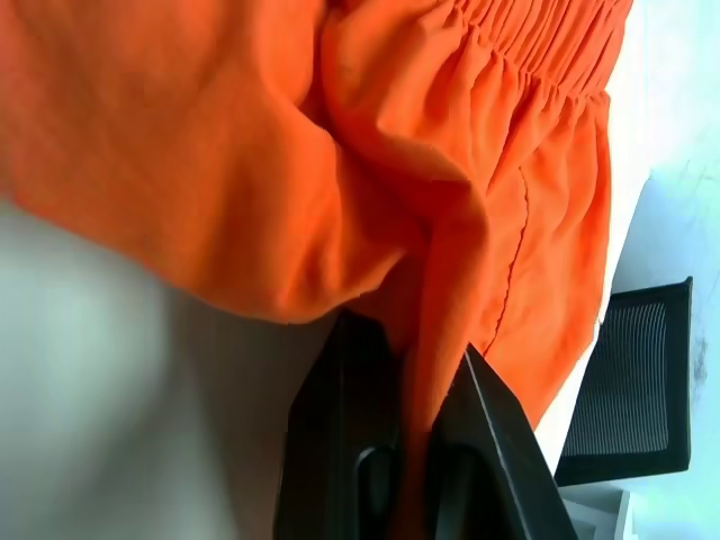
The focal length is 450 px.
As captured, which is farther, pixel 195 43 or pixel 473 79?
pixel 473 79

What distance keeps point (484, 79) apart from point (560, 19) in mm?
36

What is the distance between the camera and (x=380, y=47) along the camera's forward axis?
73mm

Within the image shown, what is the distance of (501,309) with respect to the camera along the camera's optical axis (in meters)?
0.11

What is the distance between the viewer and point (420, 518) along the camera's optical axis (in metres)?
0.06

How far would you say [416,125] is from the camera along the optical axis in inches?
3.10

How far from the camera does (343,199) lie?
0.07 m

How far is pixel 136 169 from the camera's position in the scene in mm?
55

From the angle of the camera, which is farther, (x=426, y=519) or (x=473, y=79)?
(x=473, y=79)

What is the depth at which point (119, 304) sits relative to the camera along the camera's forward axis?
2.48 inches

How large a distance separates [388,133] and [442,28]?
0.105 ft

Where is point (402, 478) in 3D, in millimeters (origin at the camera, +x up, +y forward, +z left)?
(-29, 62, -7)

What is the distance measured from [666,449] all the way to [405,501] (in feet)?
3.42

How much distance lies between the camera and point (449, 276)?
0.205ft

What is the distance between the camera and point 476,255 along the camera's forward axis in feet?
0.21

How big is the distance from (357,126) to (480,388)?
43mm

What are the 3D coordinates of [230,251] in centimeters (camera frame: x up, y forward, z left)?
(0.2, 5.9, 1.7)

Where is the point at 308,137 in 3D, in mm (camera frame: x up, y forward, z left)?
(18, 60, 6)

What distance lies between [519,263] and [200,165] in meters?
0.09

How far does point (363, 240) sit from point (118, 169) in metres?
0.03

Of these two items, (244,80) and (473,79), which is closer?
(244,80)
